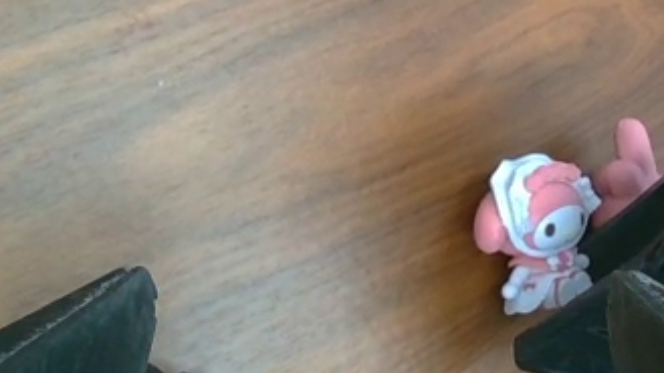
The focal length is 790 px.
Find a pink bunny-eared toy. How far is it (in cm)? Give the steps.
Position in the image: (533, 214)
Edge pixels: (525, 313), (544, 155)
Size in the image = √((544 - 525)² + (313 - 155)²) = 159 px
Physical size ≈ 6.2 cm
Distance = focal length · physical size / size in the image = 790 · 6.2 / 159 = 30.8 cm
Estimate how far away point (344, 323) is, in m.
0.295
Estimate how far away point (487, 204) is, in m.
0.302
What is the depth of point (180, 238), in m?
0.268
